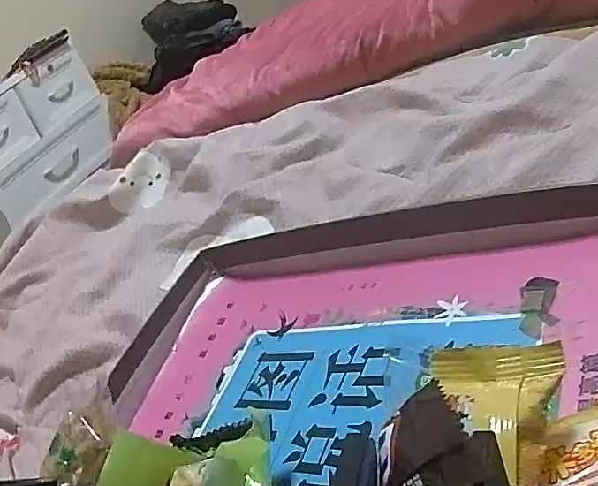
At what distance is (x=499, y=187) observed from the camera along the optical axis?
0.295m

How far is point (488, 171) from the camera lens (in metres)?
0.312

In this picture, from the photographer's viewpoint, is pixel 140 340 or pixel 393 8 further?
pixel 393 8

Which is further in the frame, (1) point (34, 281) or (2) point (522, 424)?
(1) point (34, 281)

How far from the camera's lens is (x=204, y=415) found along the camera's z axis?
10.99 inches

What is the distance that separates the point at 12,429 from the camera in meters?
0.393

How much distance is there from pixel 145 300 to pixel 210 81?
0.491 meters

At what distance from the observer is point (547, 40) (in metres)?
0.425

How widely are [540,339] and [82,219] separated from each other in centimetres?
56.8

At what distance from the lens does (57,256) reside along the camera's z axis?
1.942ft

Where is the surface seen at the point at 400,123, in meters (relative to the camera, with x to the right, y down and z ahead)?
(0.080, -0.098, 0.430)

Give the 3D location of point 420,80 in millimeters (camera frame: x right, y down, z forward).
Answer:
(104, -148, 468)

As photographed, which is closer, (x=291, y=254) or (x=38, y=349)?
(x=291, y=254)

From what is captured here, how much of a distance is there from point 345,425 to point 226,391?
0.087m

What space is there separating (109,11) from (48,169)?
3.287 ft

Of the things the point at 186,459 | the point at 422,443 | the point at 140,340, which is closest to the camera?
the point at 422,443

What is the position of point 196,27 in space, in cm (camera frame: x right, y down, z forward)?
(-47.3, -91.7, 218.3)

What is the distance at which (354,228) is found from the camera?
0.308 m

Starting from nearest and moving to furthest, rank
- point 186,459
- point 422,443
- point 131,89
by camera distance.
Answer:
point 422,443
point 186,459
point 131,89

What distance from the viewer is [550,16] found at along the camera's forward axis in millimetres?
573

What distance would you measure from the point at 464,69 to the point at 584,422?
1.252 ft

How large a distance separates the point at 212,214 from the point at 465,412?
0.383m

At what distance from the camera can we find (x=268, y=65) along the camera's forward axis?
72.4 centimetres
